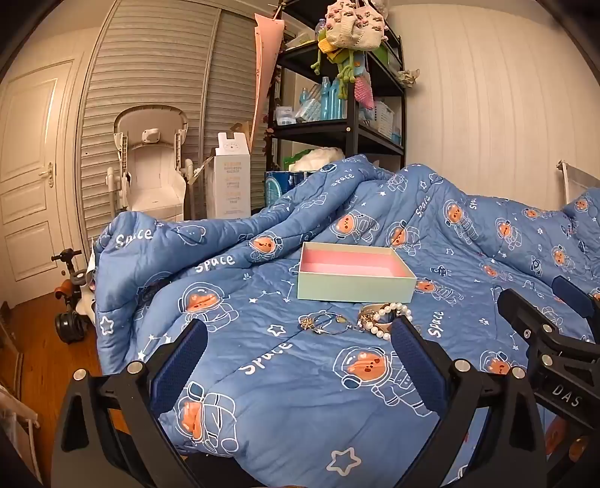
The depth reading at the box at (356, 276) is 34.9cm.
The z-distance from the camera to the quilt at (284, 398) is 18.1cm.
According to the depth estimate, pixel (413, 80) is 103.5cm from the camera.
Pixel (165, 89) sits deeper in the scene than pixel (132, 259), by 73.4cm.
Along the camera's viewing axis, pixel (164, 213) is 107.1cm out.
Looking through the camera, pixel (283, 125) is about 99.4cm away.
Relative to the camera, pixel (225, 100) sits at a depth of 140.2cm.
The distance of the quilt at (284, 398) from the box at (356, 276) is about 21.9cm.
